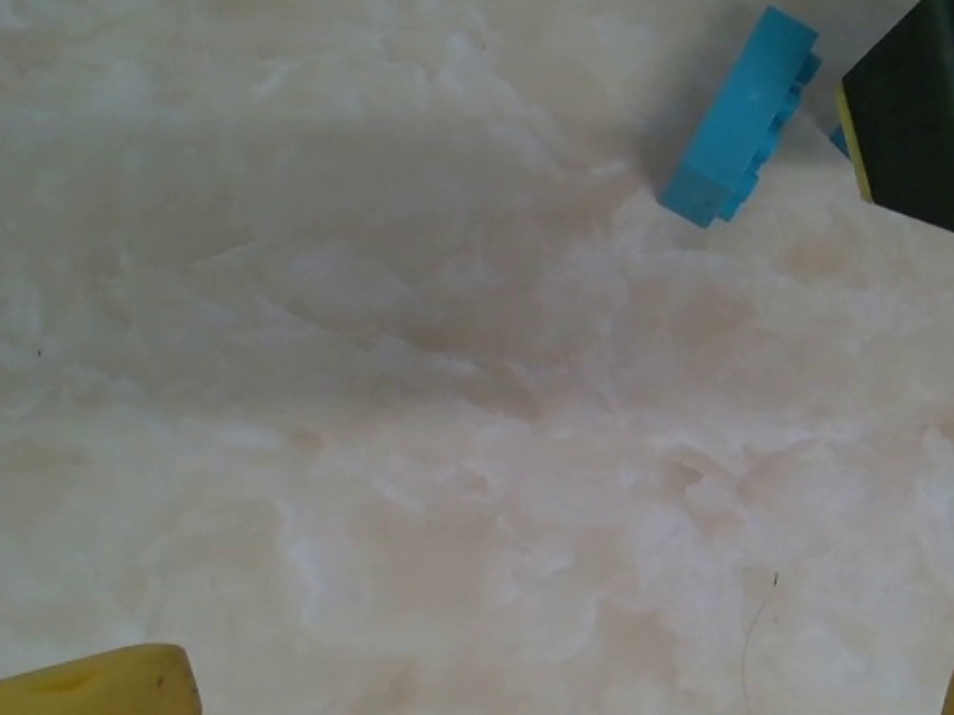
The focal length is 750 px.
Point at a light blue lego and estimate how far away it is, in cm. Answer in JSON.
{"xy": [737, 138], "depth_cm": 23.1}
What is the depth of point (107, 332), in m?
0.237
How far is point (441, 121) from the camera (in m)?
0.257
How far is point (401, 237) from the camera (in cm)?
25.0
